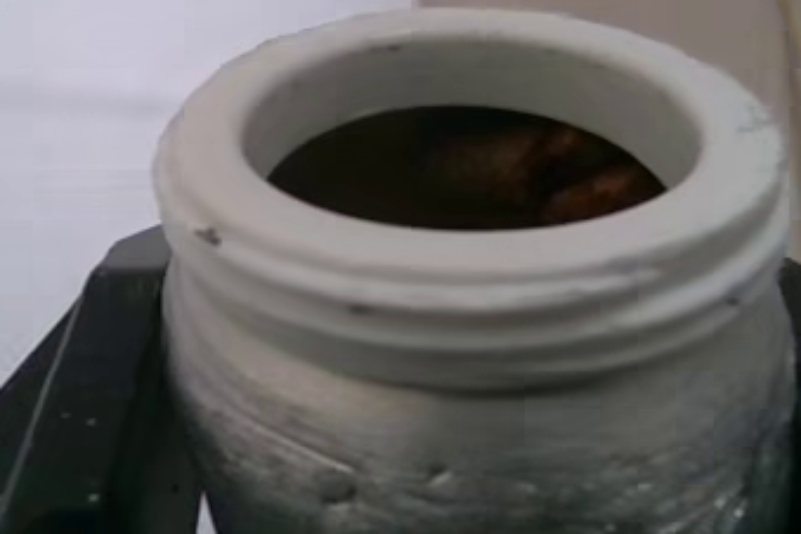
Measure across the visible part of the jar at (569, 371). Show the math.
Physical size: about 4.3 cm
Edges: (172, 378), (790, 368)
Size in the image = sqrt((790 - 172)^2 + (378 - 368)^2) = 618 px
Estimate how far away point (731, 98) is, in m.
0.064
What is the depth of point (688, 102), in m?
0.064
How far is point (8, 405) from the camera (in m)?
0.066
